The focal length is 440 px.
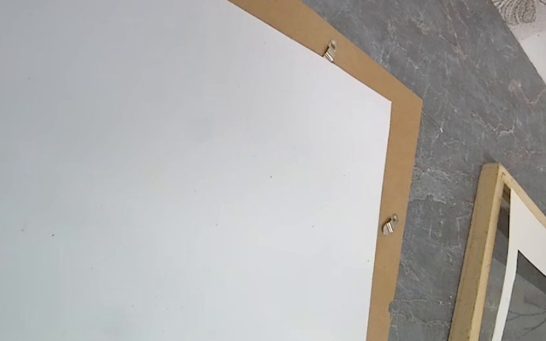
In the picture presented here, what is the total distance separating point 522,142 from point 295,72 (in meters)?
0.347

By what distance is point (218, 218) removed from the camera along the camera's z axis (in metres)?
0.255

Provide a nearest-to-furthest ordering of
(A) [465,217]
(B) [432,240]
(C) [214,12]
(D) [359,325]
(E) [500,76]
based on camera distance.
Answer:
1. (C) [214,12]
2. (D) [359,325]
3. (B) [432,240]
4. (A) [465,217]
5. (E) [500,76]

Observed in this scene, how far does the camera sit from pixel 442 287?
0.376 metres

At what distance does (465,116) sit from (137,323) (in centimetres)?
34.8

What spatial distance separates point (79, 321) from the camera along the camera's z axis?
211 mm

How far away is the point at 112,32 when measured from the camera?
23.0 centimetres

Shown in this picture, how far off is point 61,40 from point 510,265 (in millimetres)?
447

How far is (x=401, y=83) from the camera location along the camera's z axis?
36.4 centimetres

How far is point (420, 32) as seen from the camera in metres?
0.389

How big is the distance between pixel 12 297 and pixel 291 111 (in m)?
0.176

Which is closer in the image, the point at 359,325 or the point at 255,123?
the point at 255,123

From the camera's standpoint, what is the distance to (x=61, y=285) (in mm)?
209

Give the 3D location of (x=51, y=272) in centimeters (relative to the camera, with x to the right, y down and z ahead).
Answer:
(-9.5, 4.1, 20.7)

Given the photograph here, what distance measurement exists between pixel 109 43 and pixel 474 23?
38.6 centimetres

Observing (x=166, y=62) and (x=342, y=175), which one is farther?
(x=342, y=175)

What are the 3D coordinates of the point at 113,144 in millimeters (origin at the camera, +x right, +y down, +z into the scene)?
(-77, -13, 226)

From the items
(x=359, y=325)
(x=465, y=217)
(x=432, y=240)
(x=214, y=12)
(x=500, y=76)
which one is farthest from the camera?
(x=500, y=76)

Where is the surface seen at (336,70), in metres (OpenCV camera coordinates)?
(0.050, -0.070, 0.320)

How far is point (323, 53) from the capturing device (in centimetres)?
31.3

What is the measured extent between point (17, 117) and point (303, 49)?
0.175 m

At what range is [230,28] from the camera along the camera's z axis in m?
0.271
